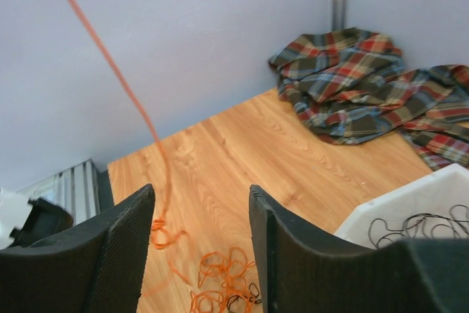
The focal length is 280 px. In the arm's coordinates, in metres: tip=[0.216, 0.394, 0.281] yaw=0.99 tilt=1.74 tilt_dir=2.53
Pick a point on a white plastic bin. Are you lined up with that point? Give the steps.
White plastic bin: pixel (451, 187)
Where the gripper would land if lowered straight down: below the image
Error right in the image ≈ 0.262 m
Error up in the image ≈ 0.138 m
Image right, in the arm's axes = (cos(yaw), sin(yaw)) = (cos(0.99), sin(0.99)) = (0.549, 0.836)
Image up, in the arm's axes = (-sin(yaw), cos(yaw)) = (-0.836, 0.549)
Move = error right × image right + error up × image up = 0.262 × (0.549, 0.836) + 0.138 × (-0.836, 0.549) = (0.028, 0.295) m
New position = tip + move = (0.216, 0.394) + (0.028, 0.295) = (0.244, 0.689) m
Length of the move = √(0.028² + 0.295²) = 0.296 m
Lined up (within 0.02 m)? 0.296 ≥ 0.02, so no
